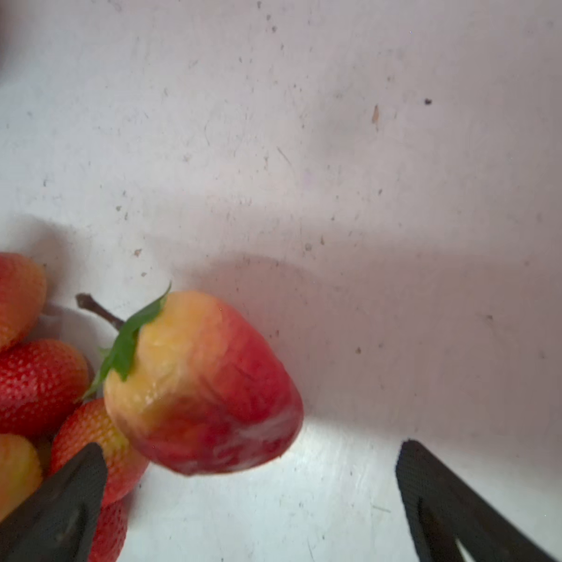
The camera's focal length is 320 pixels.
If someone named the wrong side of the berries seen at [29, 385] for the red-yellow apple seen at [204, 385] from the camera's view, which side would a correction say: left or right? right
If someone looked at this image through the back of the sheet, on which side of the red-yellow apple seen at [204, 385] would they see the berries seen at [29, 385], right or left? right
